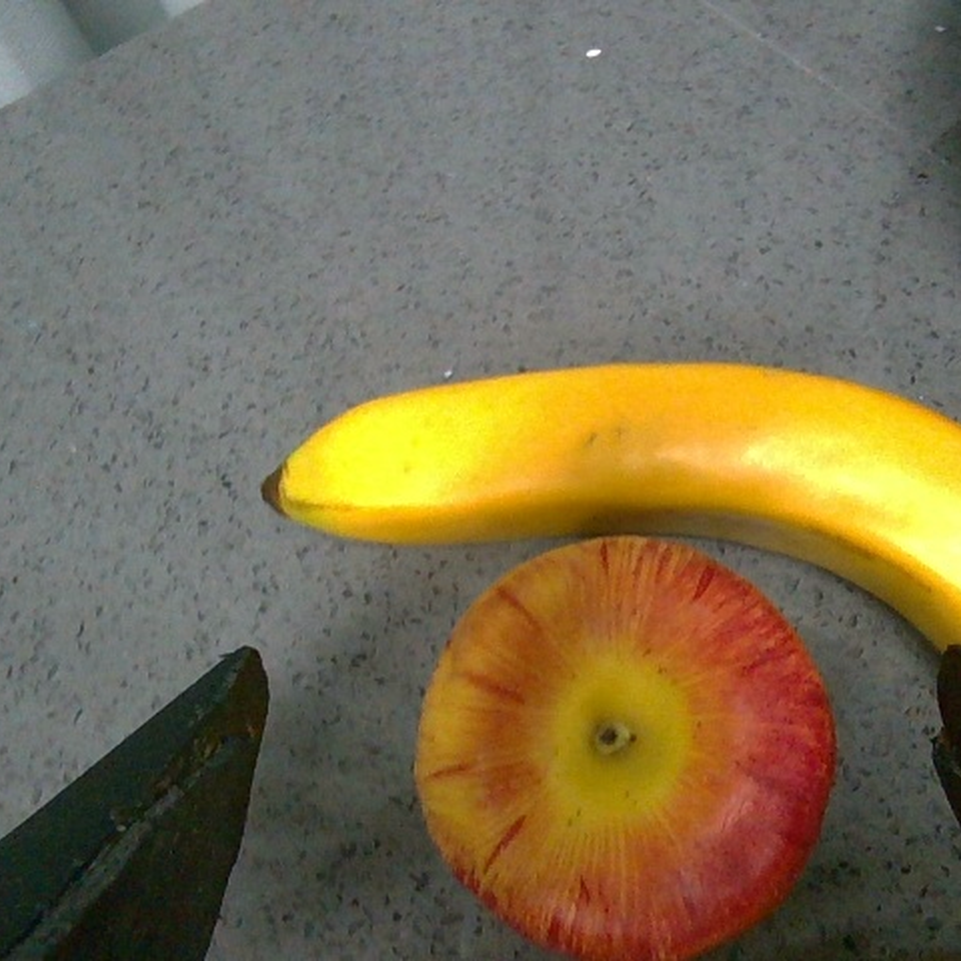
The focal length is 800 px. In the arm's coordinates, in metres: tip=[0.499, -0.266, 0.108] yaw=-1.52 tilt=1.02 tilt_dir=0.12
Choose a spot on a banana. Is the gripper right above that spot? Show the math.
Banana: at (717, 471)
Going straight down, the gripper lands at: (586, 689)
Offset right in the image ~ 0.027 m
Offset up in the image ~ 0.050 m
Image right, in the arm's axes = (cos(yaw), sin(yaw)) = (cos(-1.52), sin(-1.52)) = (0.051, -0.999)
Image up, in the arm's axes = (-sin(yaw), cos(yaw)) = (0.999, 0.051)
Move = offset right * image right + offset up * image up = 0.027 * (0.051, -0.999) + 0.050 * (0.999, 0.051) = (0.051, -0.024) m
Target = tip + move = (0.499, -0.266) + (0.051, -0.024) = (0.550, -0.290) m
Length of the move = sqrt(0.051**2 + (-0.024)**2) = 0.056 m
Lined up (within 0.02 m)? 0.056 >= 0.02, so no
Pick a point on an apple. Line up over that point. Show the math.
Apple: at (627, 751)
Going straight down, the gripper lands at: (586, 689)
Offset right in the image ~ 0.006 m
Offset up in the image ~ -0.009 m
Image right, in the arm's axes = (cos(yaw), sin(yaw)) = (cos(-1.52), sin(-1.52)) = (0.051, -0.999)
Image up, in the arm's axes = (-sin(yaw), cos(yaw)) = (0.999, 0.051)
Move = offset right * image right + offset up * image up = 0.006 * (0.051, -0.999) + (-0.009) * (0.999, 0.051) = (-0.009, -0.006) m
Target = tip + move = (0.499, -0.266) + (-0.009, -0.006) = (0.490, -0.272) m
Length of the move = sqrt((-0.009)**2 + (-0.006)**2) = 0.011 m
Lined up before the move (within 0.02 m)? 0.011 < 0.02, so yes
